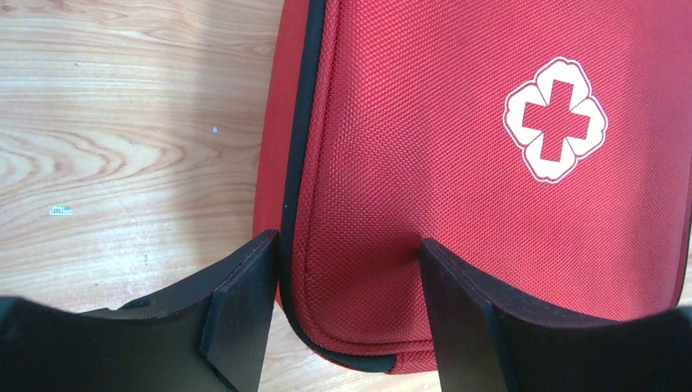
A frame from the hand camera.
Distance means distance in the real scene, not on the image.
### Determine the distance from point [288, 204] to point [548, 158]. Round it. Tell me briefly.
Best guess: 13cm.

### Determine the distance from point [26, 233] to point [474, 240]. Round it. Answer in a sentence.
It's about 21cm.

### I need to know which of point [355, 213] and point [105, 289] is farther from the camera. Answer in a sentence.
That's point [105, 289].

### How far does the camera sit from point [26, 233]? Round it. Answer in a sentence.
The camera is 16cm from point [26, 233].

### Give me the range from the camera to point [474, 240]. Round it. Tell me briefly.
Approximately 15cm.

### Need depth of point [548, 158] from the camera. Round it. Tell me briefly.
Around 17cm.

